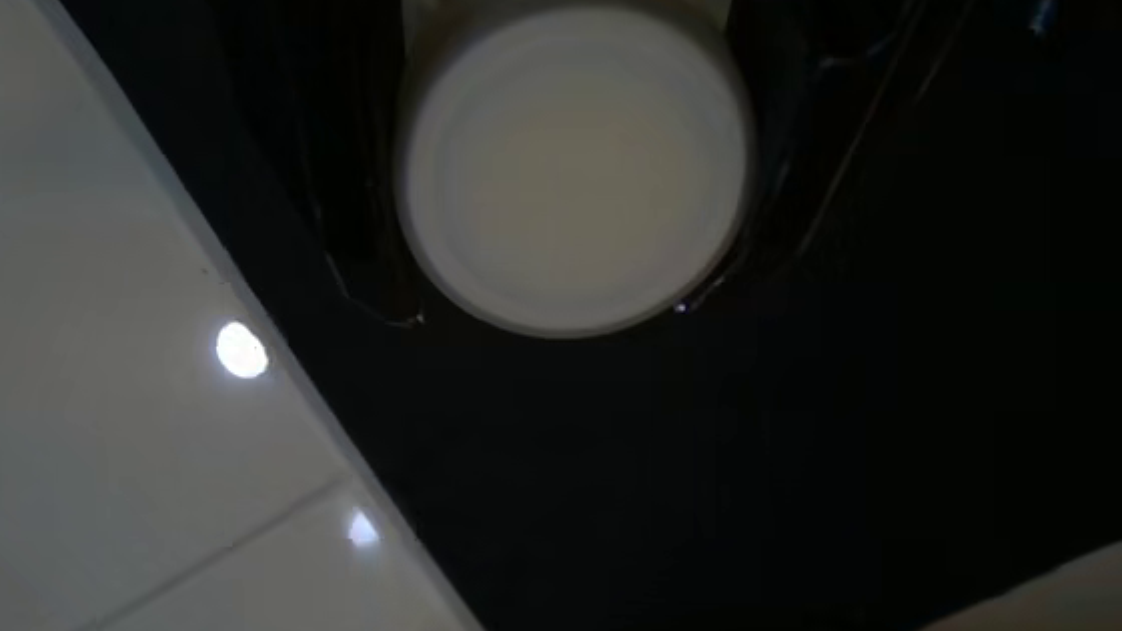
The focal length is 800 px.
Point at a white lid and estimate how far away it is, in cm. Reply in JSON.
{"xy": [576, 159], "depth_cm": 7.2}
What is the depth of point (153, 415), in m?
0.821
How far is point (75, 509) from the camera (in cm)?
85.5
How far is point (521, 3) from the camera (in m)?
0.067
